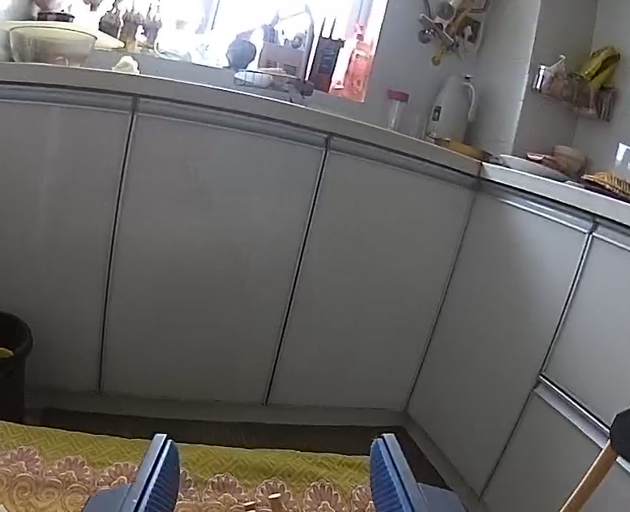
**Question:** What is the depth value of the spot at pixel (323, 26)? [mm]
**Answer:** 1573 millimeters

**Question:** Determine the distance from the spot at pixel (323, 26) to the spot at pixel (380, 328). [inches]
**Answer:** 40.3 inches

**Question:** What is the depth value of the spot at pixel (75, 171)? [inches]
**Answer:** 35.4 inches

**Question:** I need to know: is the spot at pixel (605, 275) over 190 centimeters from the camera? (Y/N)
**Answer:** N

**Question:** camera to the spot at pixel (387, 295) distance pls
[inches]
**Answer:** 47.7 inches

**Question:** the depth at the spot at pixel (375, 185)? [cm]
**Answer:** 111.8 centimeters

